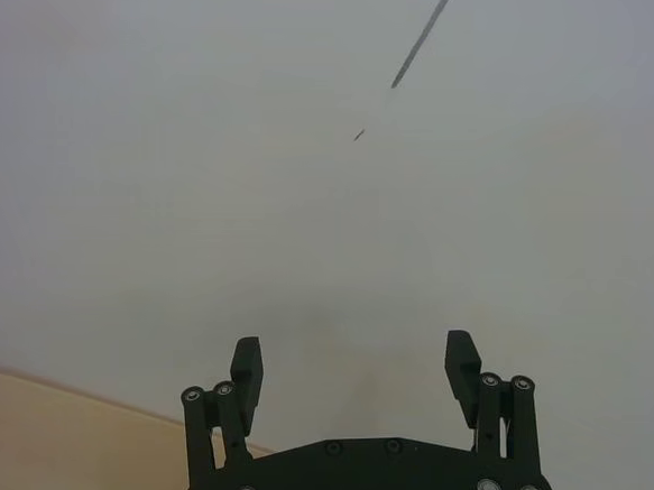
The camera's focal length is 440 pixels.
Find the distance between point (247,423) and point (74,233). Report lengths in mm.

They're about 164 mm apart.

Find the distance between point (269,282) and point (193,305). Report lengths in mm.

They're about 49 mm apart.

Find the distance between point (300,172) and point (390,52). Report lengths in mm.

They're about 66 mm apart.

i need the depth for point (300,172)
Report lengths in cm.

About 20.9 cm.

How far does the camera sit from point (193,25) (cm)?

It's roughly 19.0 cm from the lens.

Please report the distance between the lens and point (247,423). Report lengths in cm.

I'd say 13.7 cm.

